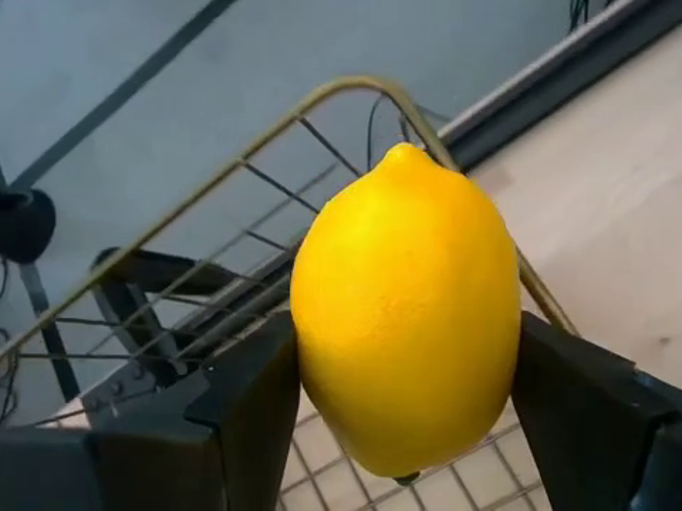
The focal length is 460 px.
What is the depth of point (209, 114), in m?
1.366
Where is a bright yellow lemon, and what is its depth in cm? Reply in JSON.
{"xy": [404, 305], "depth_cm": 8.2}
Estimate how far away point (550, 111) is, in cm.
23.7
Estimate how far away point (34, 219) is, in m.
1.467
